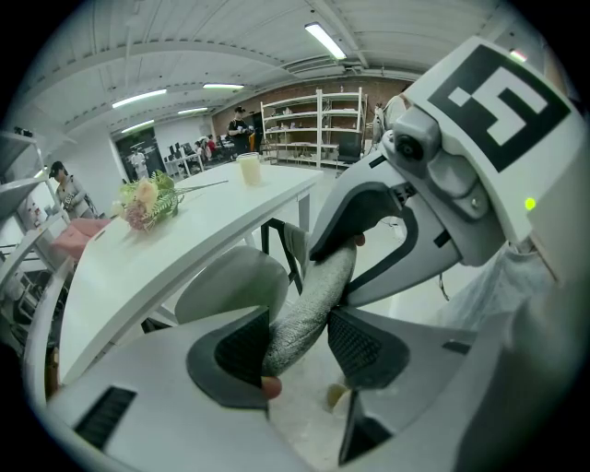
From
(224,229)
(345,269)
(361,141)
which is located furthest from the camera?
(361,141)

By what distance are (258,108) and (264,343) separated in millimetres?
5548

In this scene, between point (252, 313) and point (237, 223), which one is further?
point (237, 223)

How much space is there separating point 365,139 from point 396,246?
9.007 ft

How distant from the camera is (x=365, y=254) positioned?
1156 millimetres

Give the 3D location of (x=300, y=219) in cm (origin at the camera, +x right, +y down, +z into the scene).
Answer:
(2.5, -6.6, 56.4)

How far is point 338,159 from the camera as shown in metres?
2.744

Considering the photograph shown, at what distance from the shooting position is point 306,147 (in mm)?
3514

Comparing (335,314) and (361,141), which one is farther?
(361,141)

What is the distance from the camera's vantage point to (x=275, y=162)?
12.926ft

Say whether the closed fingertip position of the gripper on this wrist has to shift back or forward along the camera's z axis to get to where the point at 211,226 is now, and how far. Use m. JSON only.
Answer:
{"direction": "forward", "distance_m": 0.105}

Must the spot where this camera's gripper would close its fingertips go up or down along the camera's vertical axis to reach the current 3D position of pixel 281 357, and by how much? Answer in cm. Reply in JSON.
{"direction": "down", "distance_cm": 2.0}

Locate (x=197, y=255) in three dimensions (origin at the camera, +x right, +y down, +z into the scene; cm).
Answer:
(-14.5, 3.0, 18.2)

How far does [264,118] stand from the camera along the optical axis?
3536mm

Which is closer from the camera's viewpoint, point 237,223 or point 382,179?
point 382,179

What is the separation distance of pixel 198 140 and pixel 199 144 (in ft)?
0.423

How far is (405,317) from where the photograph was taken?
28.72 inches

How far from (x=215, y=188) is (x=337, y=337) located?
0.444 meters

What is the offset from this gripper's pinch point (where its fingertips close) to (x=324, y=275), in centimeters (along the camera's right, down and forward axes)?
(1.7, -2.1, 0.1)

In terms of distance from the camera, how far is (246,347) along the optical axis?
0.197 ft

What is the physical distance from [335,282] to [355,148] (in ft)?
10.984

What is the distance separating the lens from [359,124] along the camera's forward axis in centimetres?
242.2

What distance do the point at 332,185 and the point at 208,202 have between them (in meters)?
2.467

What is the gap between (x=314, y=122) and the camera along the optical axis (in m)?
3.058

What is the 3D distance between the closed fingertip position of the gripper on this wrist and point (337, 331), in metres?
0.040

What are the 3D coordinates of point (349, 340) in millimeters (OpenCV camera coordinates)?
(30, 57, 62)

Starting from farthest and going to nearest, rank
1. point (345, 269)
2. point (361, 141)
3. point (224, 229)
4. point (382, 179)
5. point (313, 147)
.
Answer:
1. point (313, 147)
2. point (361, 141)
3. point (224, 229)
4. point (345, 269)
5. point (382, 179)
